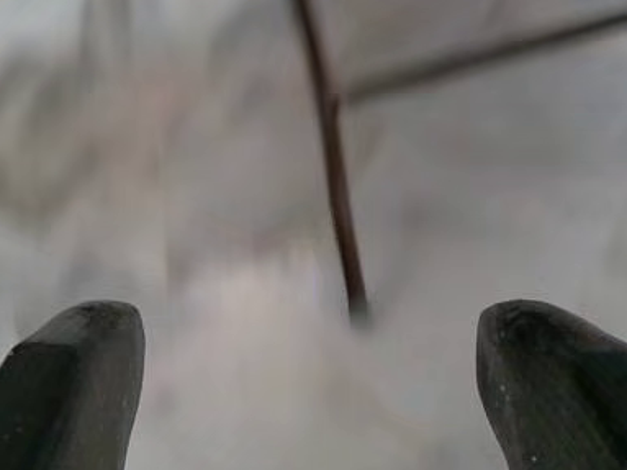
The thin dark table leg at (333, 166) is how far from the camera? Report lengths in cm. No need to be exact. 82 centimeters.
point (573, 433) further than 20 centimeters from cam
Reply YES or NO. NO.
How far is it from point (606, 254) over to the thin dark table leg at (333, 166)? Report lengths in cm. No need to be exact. 32 centimeters.
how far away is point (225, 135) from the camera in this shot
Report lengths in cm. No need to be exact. 88 centimeters.
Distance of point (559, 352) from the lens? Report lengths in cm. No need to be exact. 8 centimeters.
